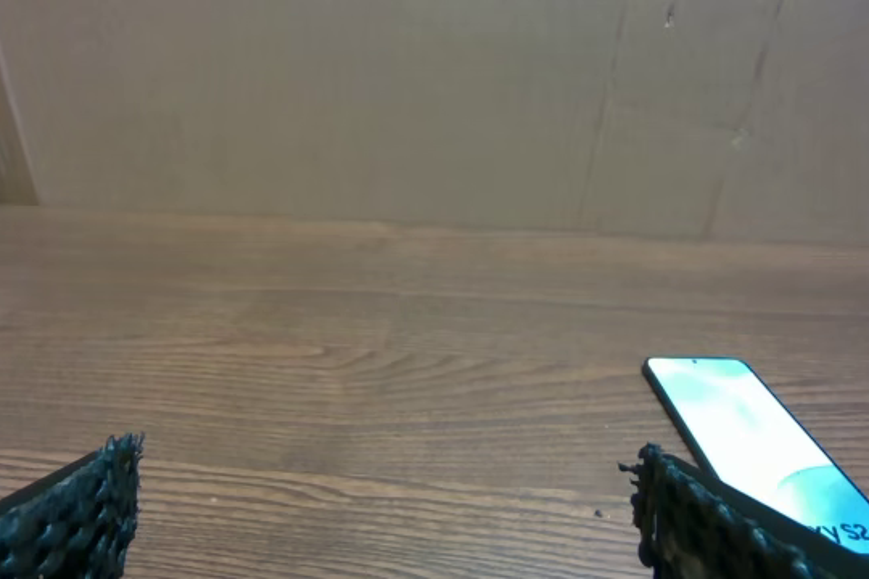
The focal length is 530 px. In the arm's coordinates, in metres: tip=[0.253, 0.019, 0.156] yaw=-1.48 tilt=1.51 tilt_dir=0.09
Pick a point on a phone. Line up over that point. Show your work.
Phone: pixel (753, 447)
Where the gripper would land: below the picture
Gap right in the picture ≈ 0.223 m
Gap up in the picture ≈ 0.158 m
Picture right, in the arm's axes = (cos(yaw), sin(yaw)) = (cos(-1.48), sin(-1.48)) = (0.091, -0.996)
Picture up, in the arm's axes = (-sin(yaw), cos(yaw)) = (0.996, 0.091)
Move = gap right × picture right + gap up × picture up = 0.223 × (0.091, -0.996) + 0.158 × (0.996, 0.091) = (0.178, -0.208) m
New position = tip + move = (0.253, 0.019) + (0.178, -0.208) = (0.431, -0.189) m
Distance to move = √(0.178² + (-0.208)²) = 0.274 m
Lined up already (within 0.02 m)? 0.274 ≥ 0.02, so no
